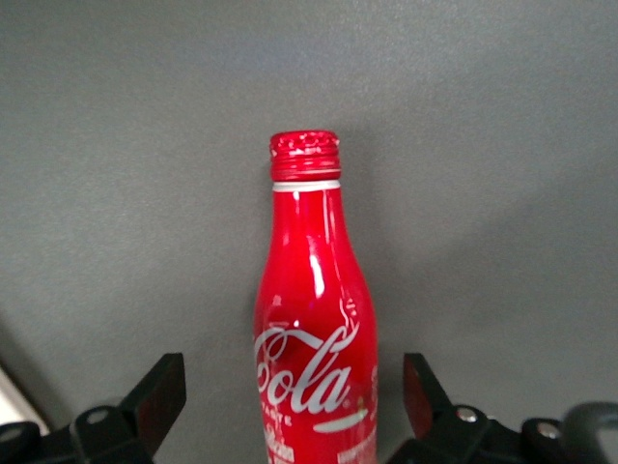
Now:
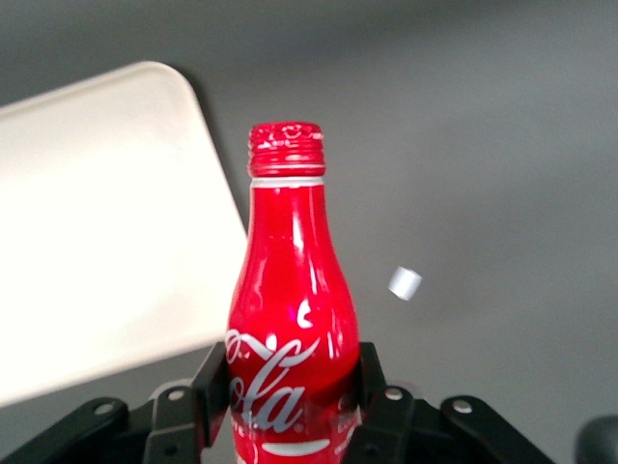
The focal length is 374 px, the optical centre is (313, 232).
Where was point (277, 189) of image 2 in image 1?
moved
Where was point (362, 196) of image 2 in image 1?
[167, 193]
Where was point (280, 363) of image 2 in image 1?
moved
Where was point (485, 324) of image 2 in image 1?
[515, 396]
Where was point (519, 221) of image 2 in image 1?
[521, 163]
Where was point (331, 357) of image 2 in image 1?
moved
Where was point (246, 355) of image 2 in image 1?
moved
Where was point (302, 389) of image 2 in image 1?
moved
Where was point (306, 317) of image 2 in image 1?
moved
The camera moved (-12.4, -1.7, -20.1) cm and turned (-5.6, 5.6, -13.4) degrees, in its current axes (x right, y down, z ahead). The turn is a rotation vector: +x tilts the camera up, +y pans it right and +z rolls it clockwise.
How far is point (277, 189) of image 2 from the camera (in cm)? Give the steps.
Same point in image 1: it moved, so can't triangulate
Depth ≈ 12.8 cm
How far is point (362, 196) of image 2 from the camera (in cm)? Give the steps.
Same point in image 1: (167, 193)
Lens distortion: small
Without the rotation = (167, 193) rotated by (5.6, -5.6, 13.4) degrees = (138, 114)
Shift in x = 138 − 362 = -224 px
Pixels from centre = 138 − 313 = -175 px
Depth = (focal length × move right − pixels from centre × move ahead) ÷ shift = (374 × (-12.4) − (-175) × (-20.1)) ÷ (-224) = (-4637.6 − 3517.5) ÷ (-224) = -8155.1 ÷ (-224) = 36.4 cm
